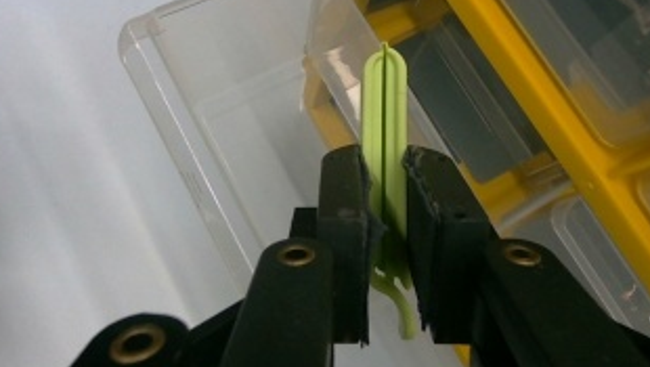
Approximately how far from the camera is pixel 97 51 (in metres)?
0.346

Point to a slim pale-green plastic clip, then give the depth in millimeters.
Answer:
[384, 131], 90 millimeters

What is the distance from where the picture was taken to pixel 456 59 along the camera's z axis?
0.262 m

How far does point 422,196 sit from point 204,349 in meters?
0.045

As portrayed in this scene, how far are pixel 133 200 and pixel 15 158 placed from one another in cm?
8.4

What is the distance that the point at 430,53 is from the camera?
0.878 feet

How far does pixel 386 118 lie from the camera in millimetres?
88

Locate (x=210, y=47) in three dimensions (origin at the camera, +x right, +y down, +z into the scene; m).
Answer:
(-0.046, -0.055, 0.182)

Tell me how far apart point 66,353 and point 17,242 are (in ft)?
0.259

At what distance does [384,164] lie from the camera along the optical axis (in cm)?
9.3

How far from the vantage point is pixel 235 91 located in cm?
22.1

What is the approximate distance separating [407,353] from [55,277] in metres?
0.240

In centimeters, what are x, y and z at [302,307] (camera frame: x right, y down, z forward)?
(-0.3, 1.6, 6.2)

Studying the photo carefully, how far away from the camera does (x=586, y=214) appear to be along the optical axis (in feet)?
0.487

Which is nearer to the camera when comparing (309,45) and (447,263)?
(447,263)

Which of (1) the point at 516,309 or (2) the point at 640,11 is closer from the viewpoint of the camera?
(1) the point at 516,309

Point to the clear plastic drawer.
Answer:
[248, 131]

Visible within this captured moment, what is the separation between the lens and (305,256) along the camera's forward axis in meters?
0.075
